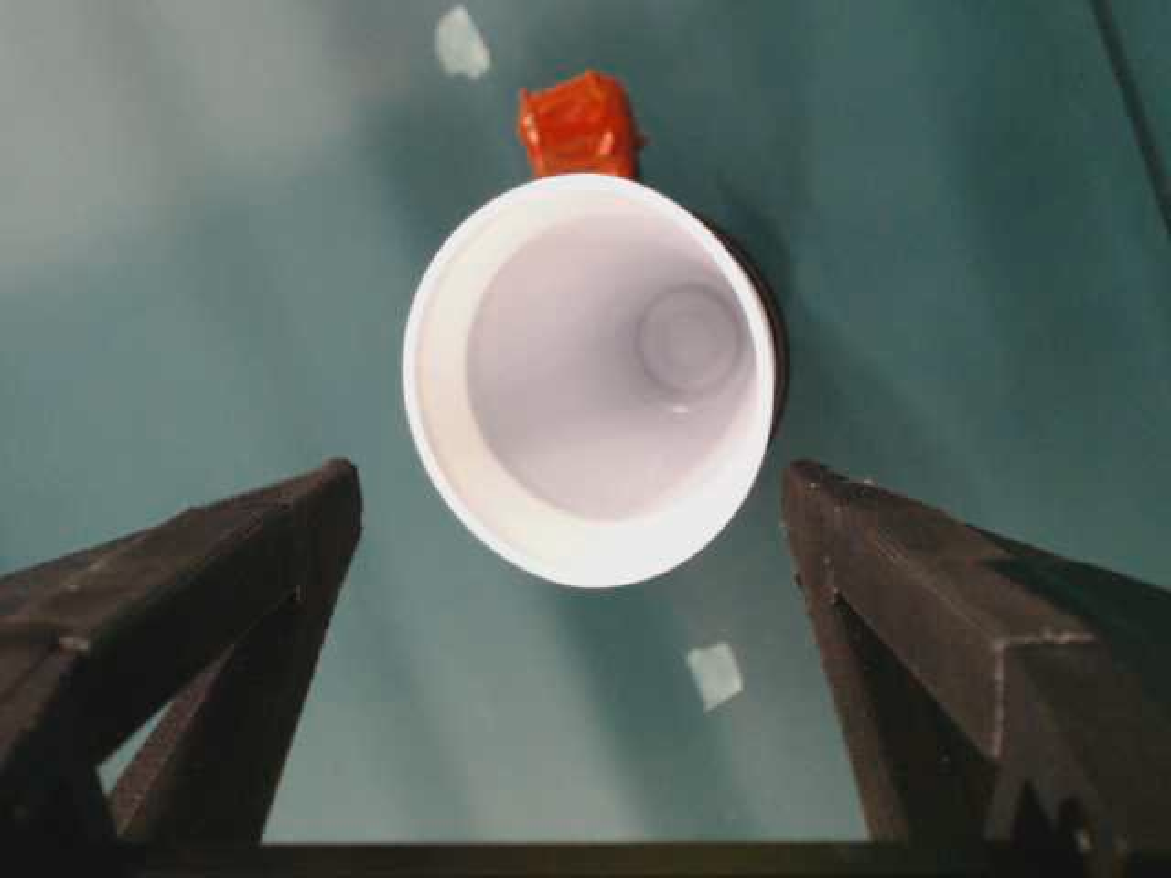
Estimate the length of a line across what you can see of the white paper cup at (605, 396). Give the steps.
Real size ≈ 7.8 cm
Edge pixels: (449, 239), (729, 520)
Size in the image = √((729 - 449)² + (520 - 239)²) = 397 px
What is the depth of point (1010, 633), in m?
0.071
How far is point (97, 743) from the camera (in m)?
0.068
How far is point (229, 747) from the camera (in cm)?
9.9
